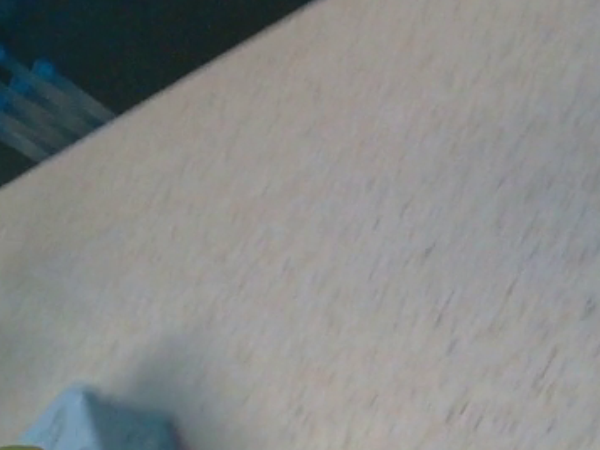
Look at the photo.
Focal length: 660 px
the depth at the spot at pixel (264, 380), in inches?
16.3 in
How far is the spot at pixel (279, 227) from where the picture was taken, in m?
0.472 m
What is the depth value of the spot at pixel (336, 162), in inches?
18.3 in
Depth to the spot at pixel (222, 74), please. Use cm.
61.7 cm
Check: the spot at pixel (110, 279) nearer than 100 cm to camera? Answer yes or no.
Yes
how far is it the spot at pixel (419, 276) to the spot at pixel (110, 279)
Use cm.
30.5 cm
